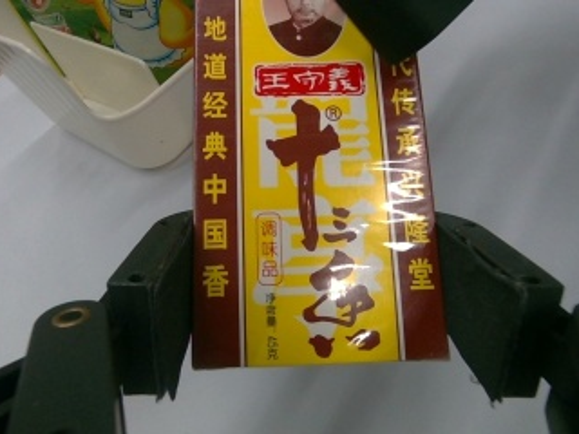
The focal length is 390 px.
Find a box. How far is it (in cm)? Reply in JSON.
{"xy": [317, 290], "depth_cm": 8.3}
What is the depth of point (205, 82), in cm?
9.0
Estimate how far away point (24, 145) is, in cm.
28.7
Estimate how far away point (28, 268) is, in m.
0.218
